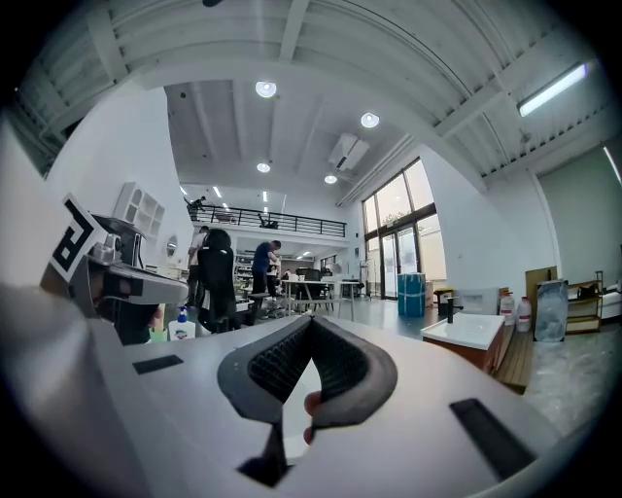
- nearer the camera, the spot at pixel (407, 184) or the spot at pixel (423, 266): the spot at pixel (423, 266)
- the spot at pixel (308, 220) camera distance: 736 cm
- the spot at pixel (359, 238) z-depth: 633 cm
- nearer of the spot at pixel (430, 238) and the spot at pixel (393, 265): the spot at pixel (430, 238)
